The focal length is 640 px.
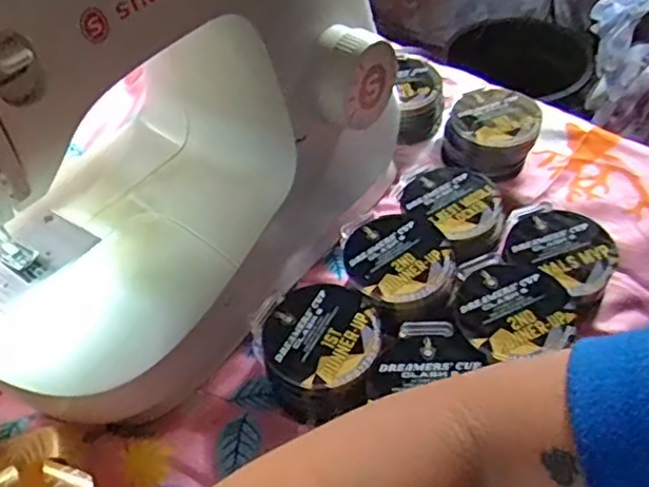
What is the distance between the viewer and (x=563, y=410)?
188mm

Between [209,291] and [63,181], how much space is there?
156 mm

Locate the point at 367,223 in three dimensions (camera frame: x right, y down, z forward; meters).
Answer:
(0.031, -0.014, 0.463)

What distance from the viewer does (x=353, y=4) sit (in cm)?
47.3

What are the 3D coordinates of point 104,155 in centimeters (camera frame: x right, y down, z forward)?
(-16.4, -6.6, 47.9)

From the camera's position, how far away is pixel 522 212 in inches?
18.39

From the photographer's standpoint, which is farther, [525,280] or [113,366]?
[525,280]

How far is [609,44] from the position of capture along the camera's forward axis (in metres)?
1.019

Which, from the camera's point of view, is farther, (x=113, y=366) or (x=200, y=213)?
(x=200, y=213)

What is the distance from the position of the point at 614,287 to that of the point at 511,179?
127 mm

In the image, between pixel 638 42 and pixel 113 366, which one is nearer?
pixel 113 366

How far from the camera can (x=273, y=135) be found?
43.3 centimetres

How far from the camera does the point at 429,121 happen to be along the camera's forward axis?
1.926ft

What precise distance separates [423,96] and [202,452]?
0.347 meters

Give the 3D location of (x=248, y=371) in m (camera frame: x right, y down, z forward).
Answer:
(-0.052, 0.087, 0.434)

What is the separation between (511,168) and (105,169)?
1.070 feet

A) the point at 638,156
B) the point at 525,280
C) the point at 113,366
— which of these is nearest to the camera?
the point at 113,366

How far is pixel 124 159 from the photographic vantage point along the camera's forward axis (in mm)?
469

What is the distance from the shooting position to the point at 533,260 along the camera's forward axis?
1.446 ft

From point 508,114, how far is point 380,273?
200mm

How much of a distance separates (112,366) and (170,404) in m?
0.072

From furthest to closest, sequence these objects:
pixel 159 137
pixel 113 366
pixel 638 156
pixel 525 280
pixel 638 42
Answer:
pixel 638 42
pixel 638 156
pixel 159 137
pixel 525 280
pixel 113 366

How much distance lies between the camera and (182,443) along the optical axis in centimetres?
39.0
